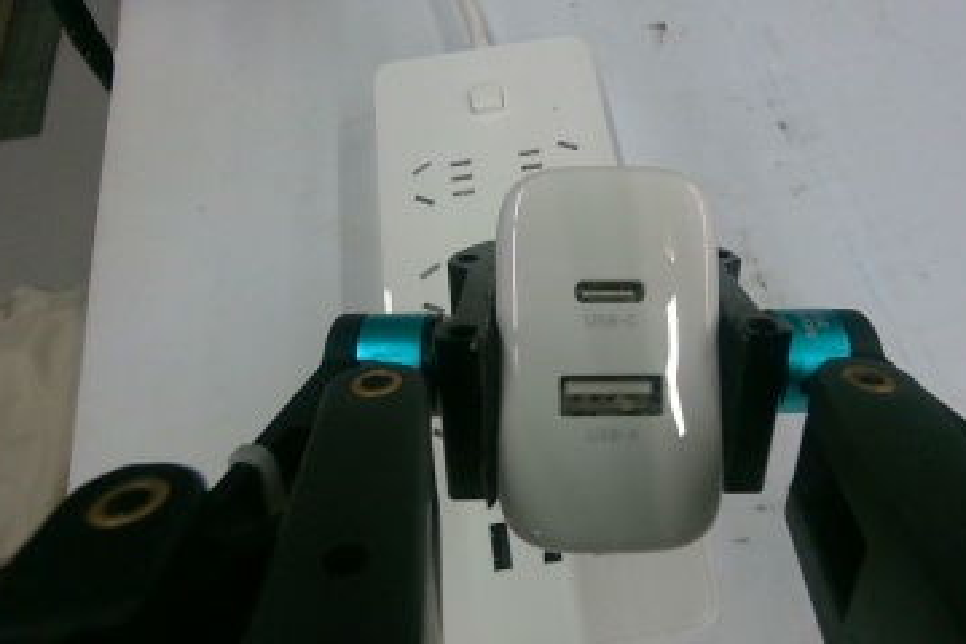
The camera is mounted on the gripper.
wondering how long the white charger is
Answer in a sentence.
The longest visible dimension of the white charger is 2.5 inches.
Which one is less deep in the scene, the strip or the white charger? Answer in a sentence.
In the depth comparison of the strip and the white charger, the closer one is the white charger.
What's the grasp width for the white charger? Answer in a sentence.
Measured across, the white charger comes to 1.4 inches.
